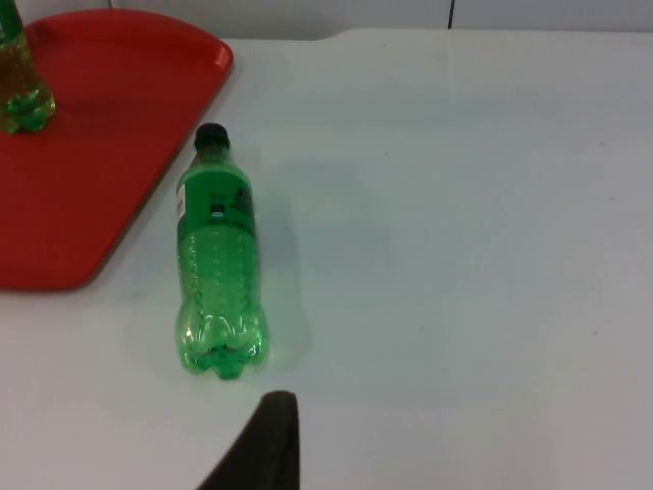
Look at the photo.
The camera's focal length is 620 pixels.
Input: Could you figure out which of the spot at (198,289) and the spot at (266,436) is farther away?
Output: The spot at (198,289)
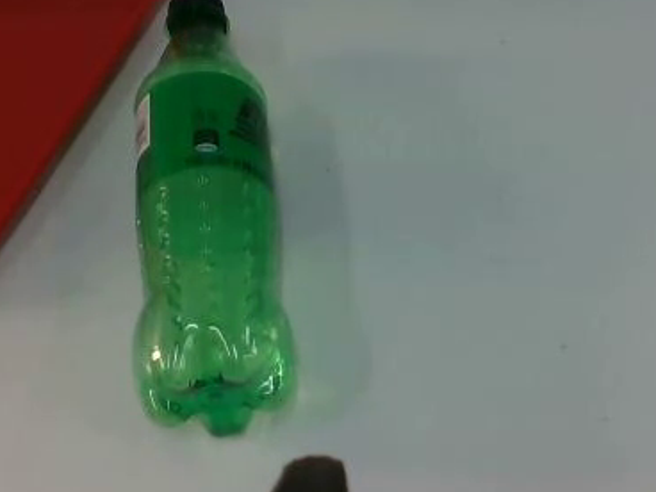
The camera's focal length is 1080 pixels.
Input: Could you figure out which of the spot at (439,459) and the spot at (330,220) is farther away?
Output: The spot at (330,220)
